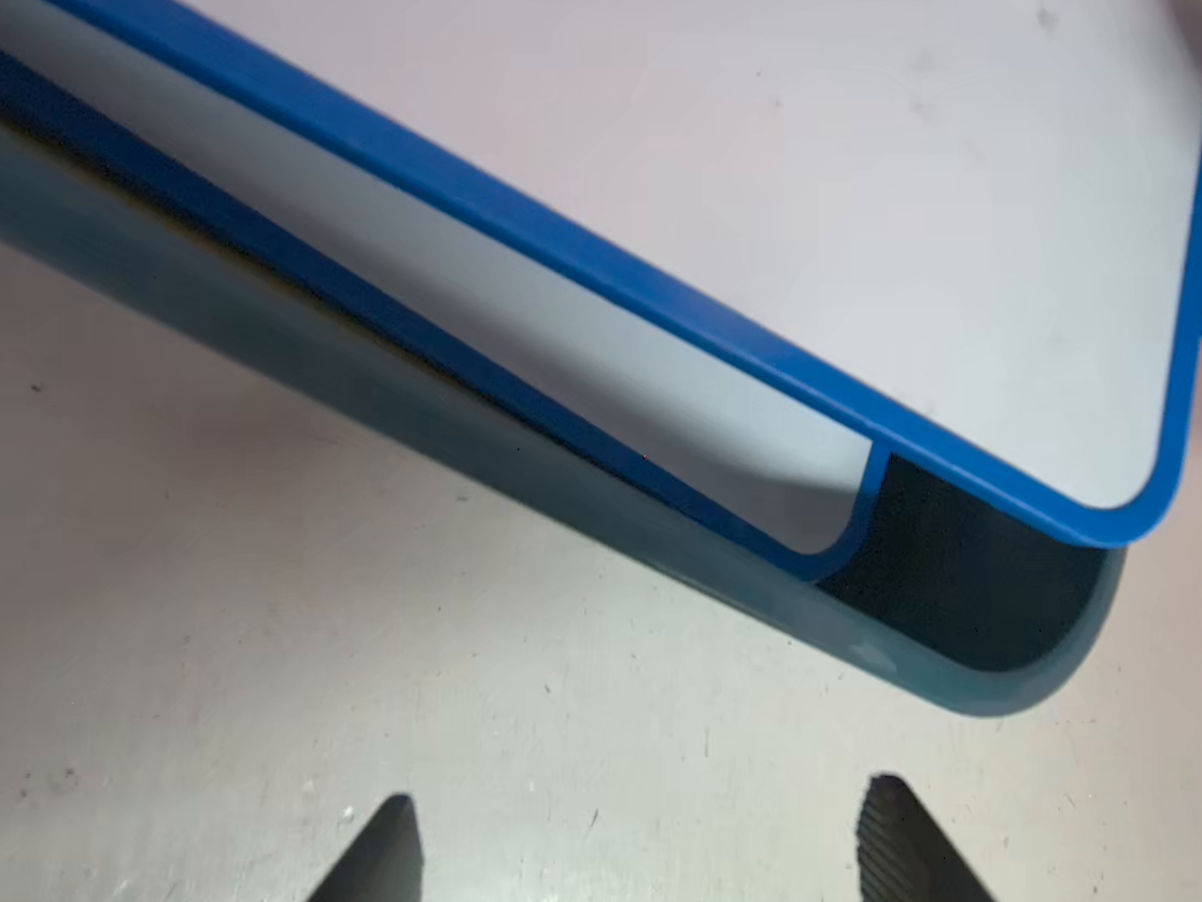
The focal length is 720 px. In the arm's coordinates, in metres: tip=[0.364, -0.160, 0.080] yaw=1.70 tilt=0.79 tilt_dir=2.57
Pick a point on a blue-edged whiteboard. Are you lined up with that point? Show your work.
Blue-edged whiteboard: at (716, 103)
Where the gripper would land if it went straight down: (442, 719)
Gap right in the picture ≈ 0.007 m
Gap up in the picture ≈ 0.091 m
Picture right, in the arm's axes = (cos(yaw), sin(yaw)) = (cos(1.70), sin(1.70)) = (-0.129, 0.992)
Picture up, in the arm's axes = (-sin(yaw), cos(yaw)) = (-0.992, -0.129)
Move = gap right × picture right + gap up × picture up = 0.007 × (-0.129, 0.992) + 0.091 × (-0.992, -0.129) = (-0.091, -0.005) m
New position = tip + move = (0.364, -0.160) + (-0.091, -0.005) = (0.273, -0.165) m
Length of the move = √((-0.091)² + (-0.005)²) = 0.091 m
Lined up (within 0.02 m)? 0.091 ≥ 0.02, so no
